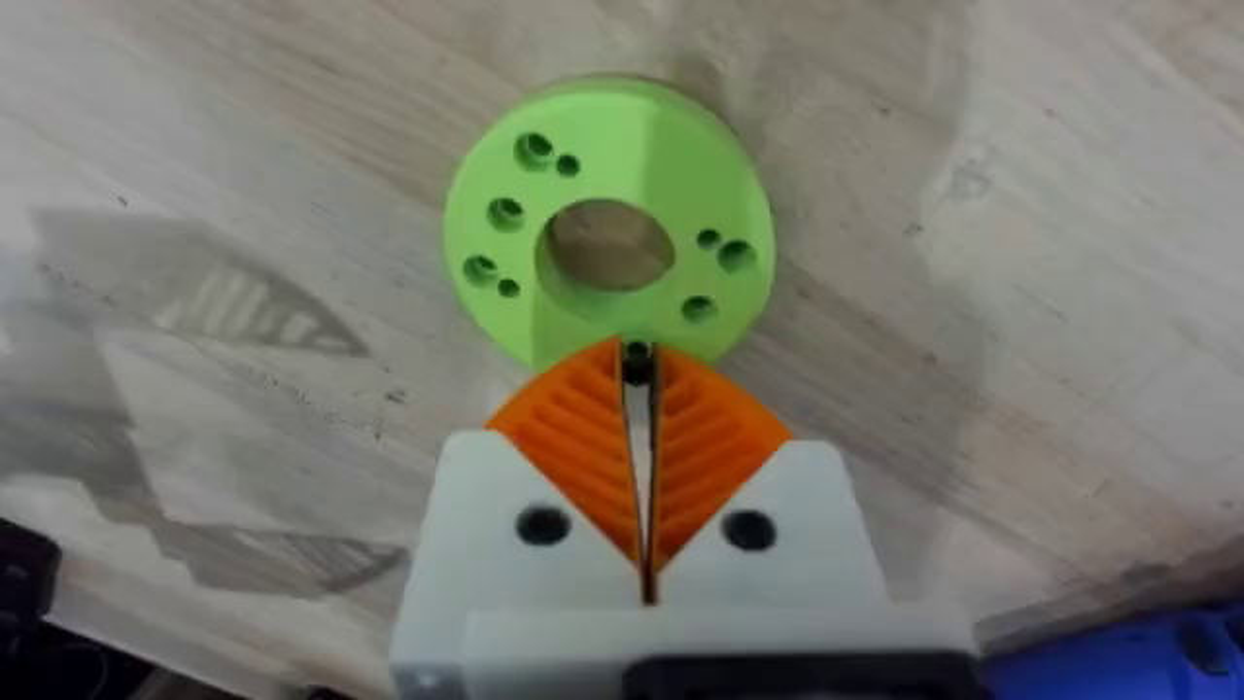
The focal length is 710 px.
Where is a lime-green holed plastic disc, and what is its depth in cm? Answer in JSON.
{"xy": [607, 139], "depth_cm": 18.1}
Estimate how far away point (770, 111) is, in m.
0.182
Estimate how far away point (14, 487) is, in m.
0.292
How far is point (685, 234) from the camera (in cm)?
19.0
